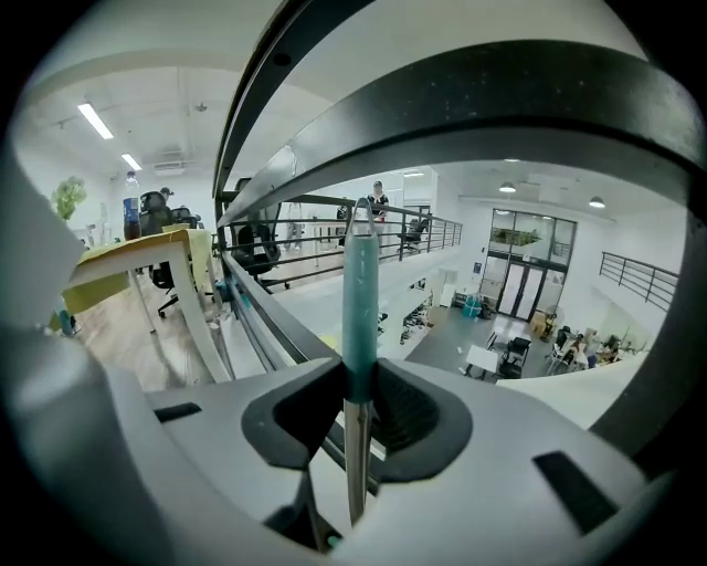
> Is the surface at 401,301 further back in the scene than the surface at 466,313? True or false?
false
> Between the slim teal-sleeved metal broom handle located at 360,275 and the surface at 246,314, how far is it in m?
0.60 m
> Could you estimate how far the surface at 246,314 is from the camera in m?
0.52 m
